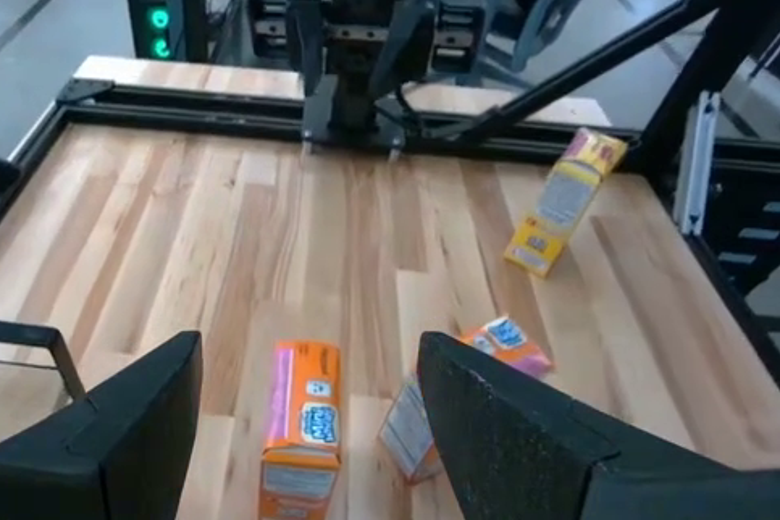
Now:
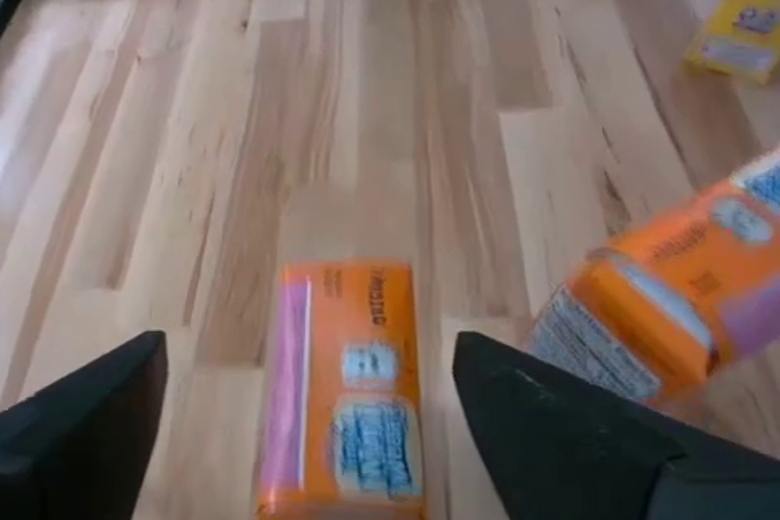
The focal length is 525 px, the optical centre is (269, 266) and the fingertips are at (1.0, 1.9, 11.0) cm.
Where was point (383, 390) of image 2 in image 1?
[324, 401]
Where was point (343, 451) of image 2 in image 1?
[305, 424]
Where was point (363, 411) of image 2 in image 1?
[315, 408]
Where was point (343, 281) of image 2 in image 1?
[308, 350]
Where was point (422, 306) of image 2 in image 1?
[342, 379]
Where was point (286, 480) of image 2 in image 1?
[278, 434]
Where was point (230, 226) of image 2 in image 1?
[216, 321]
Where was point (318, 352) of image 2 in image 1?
[295, 381]
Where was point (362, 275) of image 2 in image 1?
[317, 348]
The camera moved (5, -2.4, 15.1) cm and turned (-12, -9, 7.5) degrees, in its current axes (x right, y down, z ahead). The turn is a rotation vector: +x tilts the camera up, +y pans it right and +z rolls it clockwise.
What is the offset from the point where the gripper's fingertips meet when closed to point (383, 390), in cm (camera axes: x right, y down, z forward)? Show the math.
Same point in image 1: (324, 401)
Lens distortion: small
Without the rotation = (324, 401) rotated by (12, 9, -7.5) degrees = (417, 277)
Shift in y = 277 - 390 = -113 px
Pixels from centre = 277 - 266 = 11 px
Depth = (focal length × move down - pixels from centre × move ahead) / shift = (525 × (-2.4) - 11 × 15.1) / (-113) = (-1260 - 166.1) / (-113) = -1426.1 / (-113) = 12.6 cm
Right of the camera = (x - centre x) × depth / focal length = (383 - 269) × 12.6 / 525 = 2.7 cm
Down from the camera = (y - centre y) × depth / focal length = (390 - 266) × 12.6 / 525 = 3.0 cm
Offset = (right, down, depth) - fingertips = (2.7, 3.0, 12.6) - (1.0, 1.9, 11.0) = (1.7, 1.1, 1.6) cm
Between the fingers? maybe
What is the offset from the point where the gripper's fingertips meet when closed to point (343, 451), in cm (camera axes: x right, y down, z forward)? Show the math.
Same point in image 1: (305, 424)
Lens distortion: small
Without the rotation = (305, 424) rotated by (12, 9, -7.5) degrees = (400, 301)
Shift in y = 301 - 451 = -150 px
Pixels from centre = 301 - 266 = 35 px
Depth = (focal length × move down - pixels from centre × move ahead) / shift = (525 × (-2.4) - 35 × 15.1) / (-150) = (-1260 - 528.5) / (-150) = -1788.5 / (-150) = 11.9 cm
Right of the camera = (x - centre x) × depth / focal length = (343 - 269) × 11.9 / 525 = 1.7 cm
Down from the camera = (y - centre y) × depth / focal length = (451 - 266) × 11.9 / 525 = 4.2 cm
Offset = (right, down, depth) - fingertips = (1.7, 4.2, 11.9) - (1.0, 1.9, 11.0) = (0.7, 2.3, 0.9) cm
Between the fingers? no
